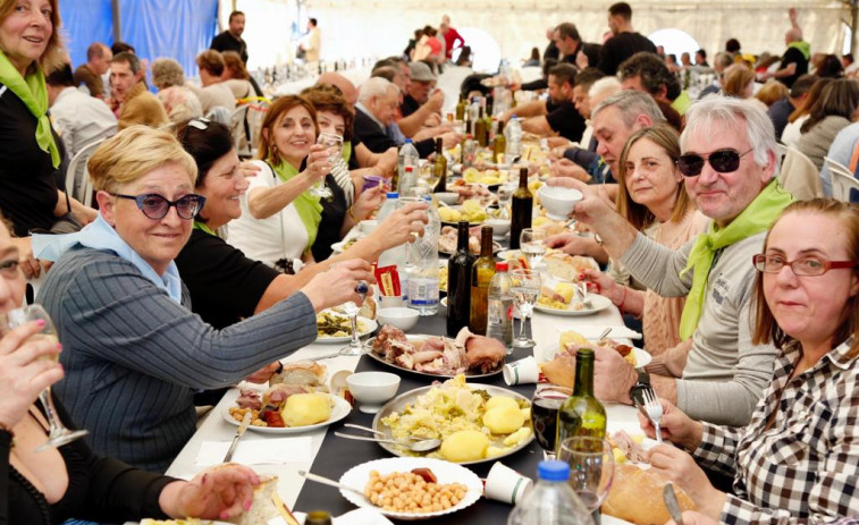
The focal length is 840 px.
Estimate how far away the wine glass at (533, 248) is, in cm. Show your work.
Edge pixels: (533, 228), (533, 269)
True size ≈ 15.4 cm
Size in the image = 269 − 228 = 41 px
Depth = focal length × true size ÷ size in the image = 840 × 15.4 ÷ 41 = 315.5 cm
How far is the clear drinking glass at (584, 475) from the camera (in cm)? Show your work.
Edge pixels: (564, 439), (599, 511)
True size ≈ 12.6 cm
Size in the image = √((599 − 564)² + (511 − 439)²) = 80 px
Depth = focal length × true size ÷ size in the image = 840 × 12.6 ÷ 80 = 132.3 cm
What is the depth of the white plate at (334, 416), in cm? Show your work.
Edge pixels: (226, 421), (351, 406)
True size ≈ 28.6 cm
Size in the image = √((351 − 226)² + (421 − 406)²) = 126 px
Depth = focal length × true size ÷ size in the image = 840 × 28.6 ÷ 126 = 190.7 cm
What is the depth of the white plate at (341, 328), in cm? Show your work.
Edge pixels: (317, 325), (377, 325)
True size ≈ 18.4 cm
Size in the image = 377 − 317 = 60 px
Depth = focal length × true size ÷ size in the image = 840 × 18.4 ÷ 60 = 257.6 cm
